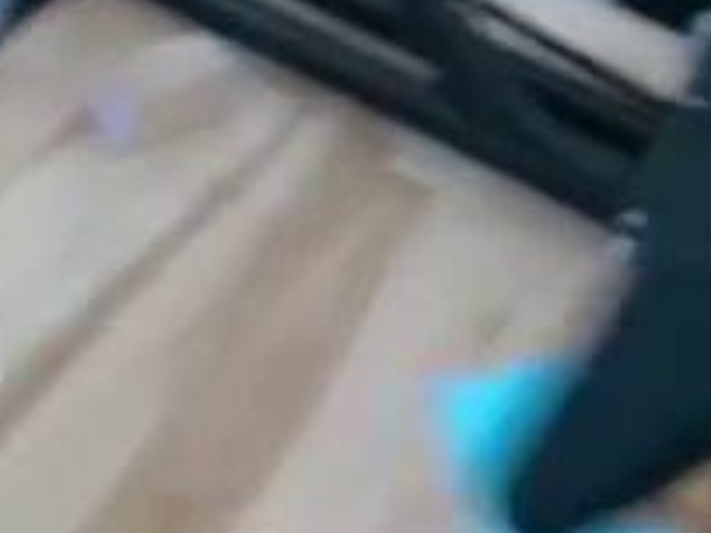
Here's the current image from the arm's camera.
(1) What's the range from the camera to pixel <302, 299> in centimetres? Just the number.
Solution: 50.4
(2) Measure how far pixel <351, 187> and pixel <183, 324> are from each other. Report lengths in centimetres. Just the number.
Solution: 12.4
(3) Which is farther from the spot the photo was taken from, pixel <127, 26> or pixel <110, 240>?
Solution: pixel <127, 26>
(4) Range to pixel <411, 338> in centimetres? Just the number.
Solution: 50.0
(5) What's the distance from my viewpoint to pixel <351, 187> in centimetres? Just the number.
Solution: 56.3
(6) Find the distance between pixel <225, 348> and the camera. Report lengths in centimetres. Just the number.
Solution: 47.7
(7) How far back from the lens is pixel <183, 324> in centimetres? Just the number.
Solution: 48.3
